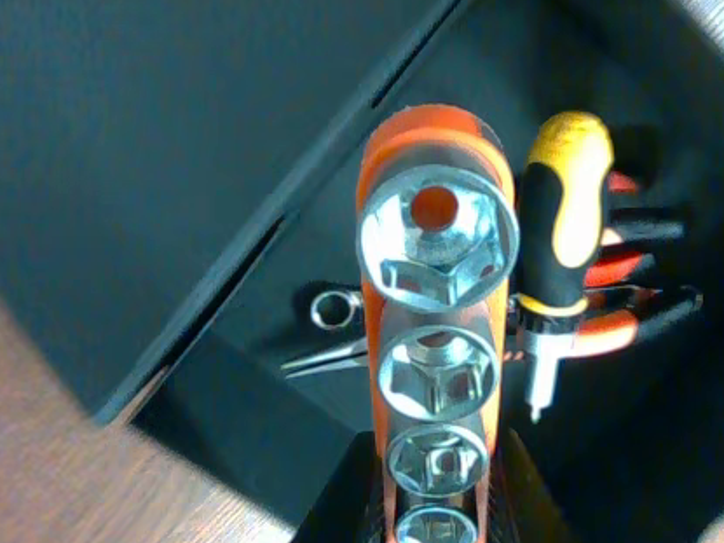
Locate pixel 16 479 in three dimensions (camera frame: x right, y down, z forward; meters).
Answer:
(-0.155, 0.094, 0.282)

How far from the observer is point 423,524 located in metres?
0.079

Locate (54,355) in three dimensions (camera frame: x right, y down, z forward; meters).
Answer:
(-0.090, 0.025, 0.182)

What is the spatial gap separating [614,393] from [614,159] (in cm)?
10.9

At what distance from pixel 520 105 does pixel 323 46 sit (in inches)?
4.03

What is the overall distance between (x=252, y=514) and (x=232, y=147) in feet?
0.642

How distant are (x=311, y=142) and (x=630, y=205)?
0.484 feet

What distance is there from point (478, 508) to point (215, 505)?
0.765 feet

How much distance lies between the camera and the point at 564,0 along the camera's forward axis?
20.1cm

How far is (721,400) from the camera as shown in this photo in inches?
8.30

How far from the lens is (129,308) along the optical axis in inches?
6.72

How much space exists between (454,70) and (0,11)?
151mm

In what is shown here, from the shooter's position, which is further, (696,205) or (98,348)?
(696,205)

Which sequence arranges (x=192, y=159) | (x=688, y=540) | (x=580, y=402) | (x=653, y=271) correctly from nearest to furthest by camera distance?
1. (x=192, y=159)
2. (x=688, y=540)
3. (x=653, y=271)
4. (x=580, y=402)

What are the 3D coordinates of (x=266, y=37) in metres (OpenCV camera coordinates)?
(-0.025, -0.062, 0.154)

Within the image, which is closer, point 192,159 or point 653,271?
point 192,159

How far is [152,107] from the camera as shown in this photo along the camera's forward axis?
0.553 feet

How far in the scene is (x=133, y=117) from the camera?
171mm

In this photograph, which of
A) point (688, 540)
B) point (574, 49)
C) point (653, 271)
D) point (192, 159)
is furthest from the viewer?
point (653, 271)

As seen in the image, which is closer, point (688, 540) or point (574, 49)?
point (688, 540)

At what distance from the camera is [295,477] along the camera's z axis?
206 millimetres

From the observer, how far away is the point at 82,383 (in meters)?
0.177

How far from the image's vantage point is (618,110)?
21.7 centimetres
